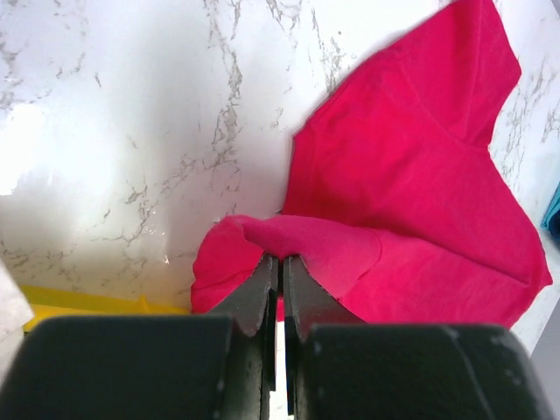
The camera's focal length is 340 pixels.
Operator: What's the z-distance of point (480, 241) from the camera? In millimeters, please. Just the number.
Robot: 497
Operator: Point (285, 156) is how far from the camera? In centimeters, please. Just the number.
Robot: 31.1
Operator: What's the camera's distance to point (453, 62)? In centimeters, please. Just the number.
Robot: 38.1
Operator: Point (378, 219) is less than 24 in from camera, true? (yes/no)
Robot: yes
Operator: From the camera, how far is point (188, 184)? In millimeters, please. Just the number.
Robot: 274
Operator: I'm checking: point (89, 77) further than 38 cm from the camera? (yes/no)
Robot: no
